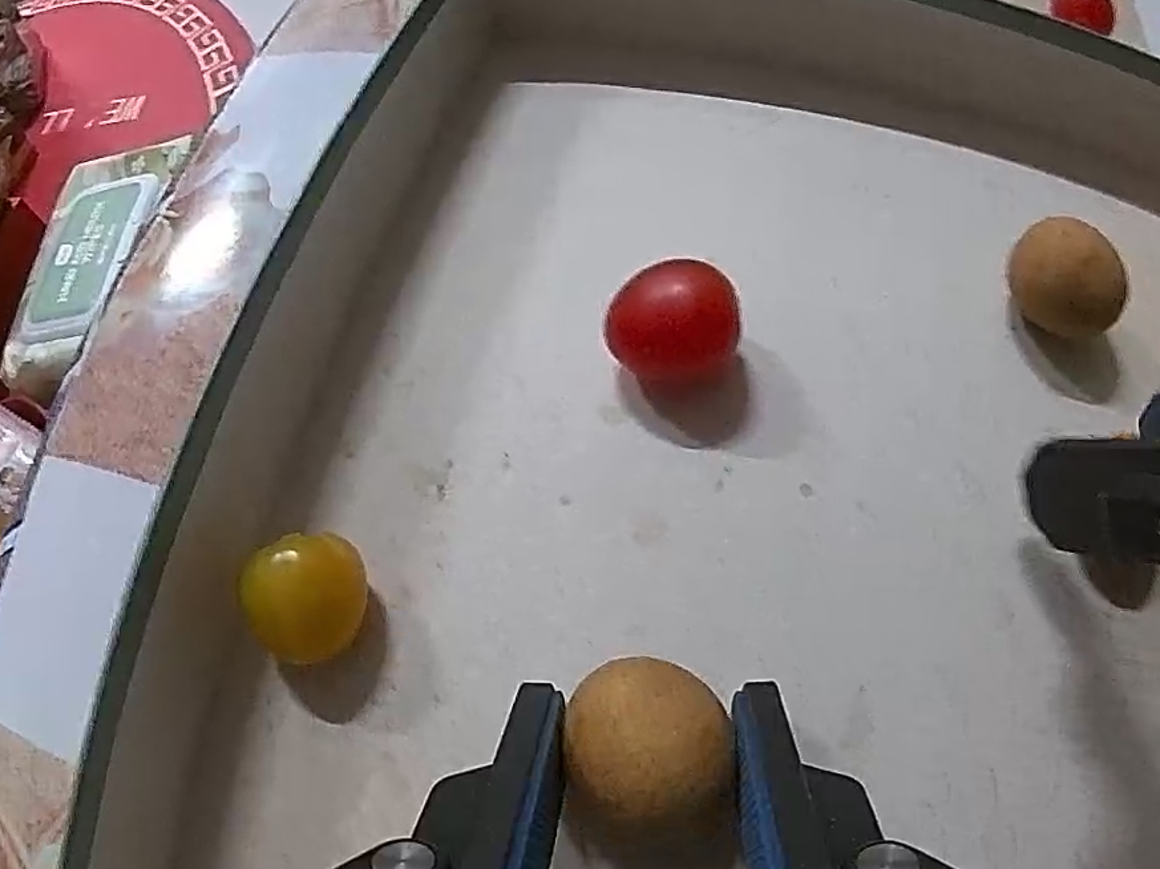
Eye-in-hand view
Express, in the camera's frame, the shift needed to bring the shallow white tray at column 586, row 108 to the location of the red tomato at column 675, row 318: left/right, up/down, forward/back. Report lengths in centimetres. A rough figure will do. right by 2, down by 6, back by 4
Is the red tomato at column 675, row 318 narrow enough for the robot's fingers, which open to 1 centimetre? No
